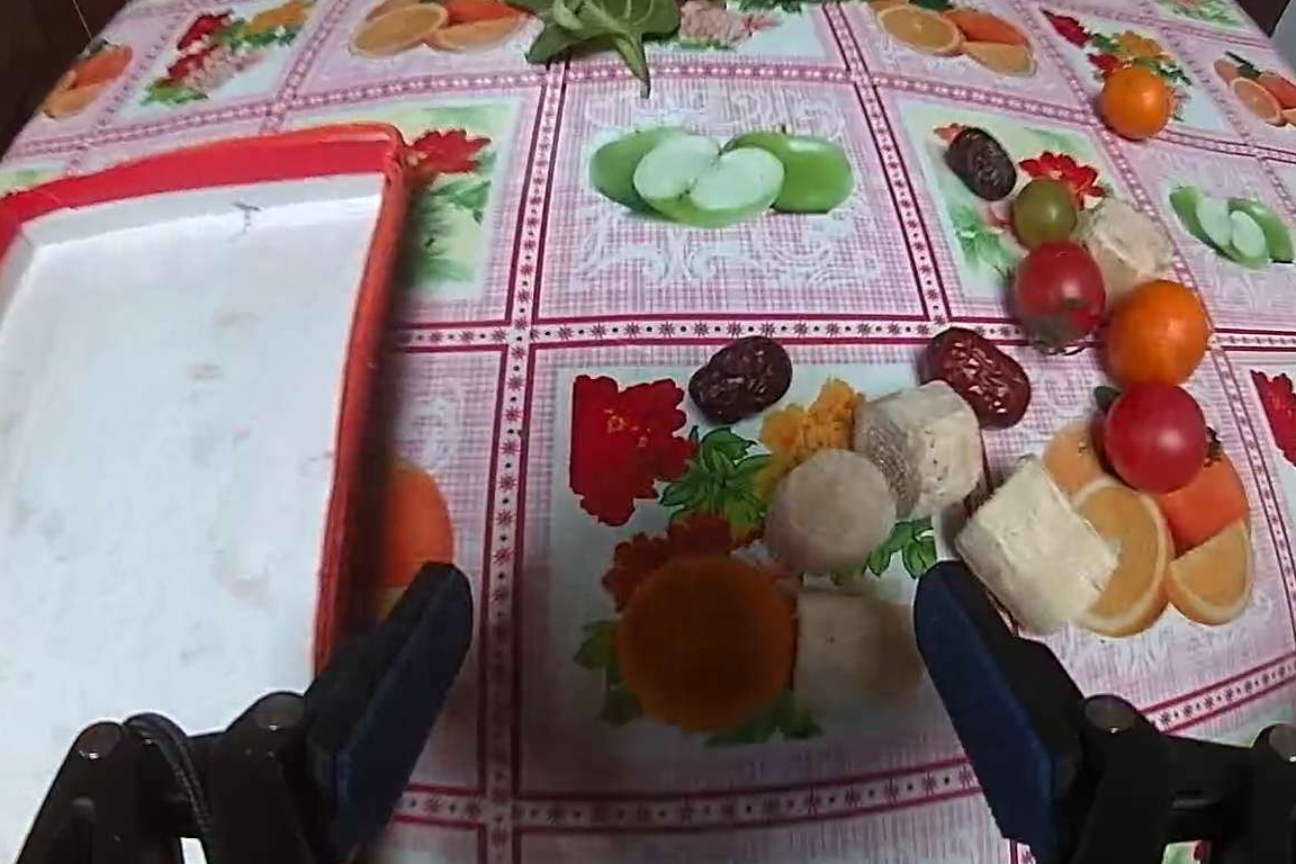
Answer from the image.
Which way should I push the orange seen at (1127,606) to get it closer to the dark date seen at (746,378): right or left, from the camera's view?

left

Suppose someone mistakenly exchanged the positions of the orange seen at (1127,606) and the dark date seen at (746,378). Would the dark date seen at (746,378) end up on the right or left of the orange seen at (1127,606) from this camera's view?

right

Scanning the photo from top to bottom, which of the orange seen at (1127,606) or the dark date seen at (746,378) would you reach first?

the dark date

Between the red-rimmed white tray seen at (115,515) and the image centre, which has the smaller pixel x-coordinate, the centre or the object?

the object

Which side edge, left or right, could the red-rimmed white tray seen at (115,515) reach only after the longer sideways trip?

right

